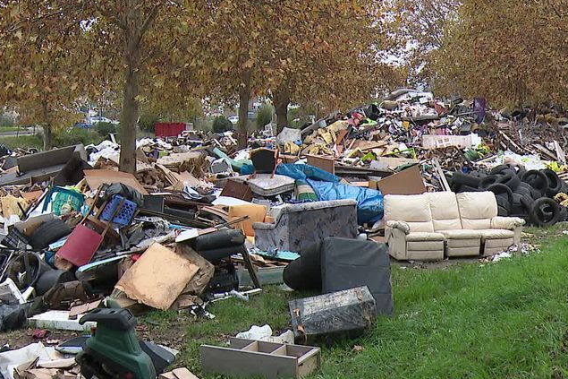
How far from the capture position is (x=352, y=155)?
56.8 feet

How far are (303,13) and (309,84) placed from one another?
8655 millimetres

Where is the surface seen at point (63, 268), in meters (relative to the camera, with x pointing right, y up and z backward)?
(-2.67, -0.95, -8.02)

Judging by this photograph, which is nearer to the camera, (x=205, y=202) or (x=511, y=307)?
(x=511, y=307)

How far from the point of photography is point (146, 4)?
1038 centimetres

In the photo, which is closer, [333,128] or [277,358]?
[277,358]

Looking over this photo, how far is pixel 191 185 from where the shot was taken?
1295 centimetres

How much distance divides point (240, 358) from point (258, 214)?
544cm

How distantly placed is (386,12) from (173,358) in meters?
13.6

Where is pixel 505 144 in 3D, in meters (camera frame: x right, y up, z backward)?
(6.57, 1.33, -19.47)

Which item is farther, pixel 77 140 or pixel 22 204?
pixel 77 140

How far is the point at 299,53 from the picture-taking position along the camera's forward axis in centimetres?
1220

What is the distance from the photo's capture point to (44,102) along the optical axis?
10313mm

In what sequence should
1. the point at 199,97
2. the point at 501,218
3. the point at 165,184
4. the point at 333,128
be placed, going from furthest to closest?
the point at 333,128 → the point at 199,97 → the point at 165,184 → the point at 501,218

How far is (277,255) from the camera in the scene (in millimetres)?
8829

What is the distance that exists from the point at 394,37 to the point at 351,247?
81.4ft

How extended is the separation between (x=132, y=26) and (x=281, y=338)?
6.64 meters

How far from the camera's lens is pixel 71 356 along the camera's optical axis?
5.40m

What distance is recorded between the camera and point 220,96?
21.7 meters

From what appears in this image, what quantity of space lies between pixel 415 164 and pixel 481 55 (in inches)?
311

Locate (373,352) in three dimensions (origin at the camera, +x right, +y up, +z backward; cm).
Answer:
(71, -129, -524)

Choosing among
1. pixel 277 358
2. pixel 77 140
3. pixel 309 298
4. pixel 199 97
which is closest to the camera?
pixel 277 358

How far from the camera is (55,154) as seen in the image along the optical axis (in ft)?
44.2
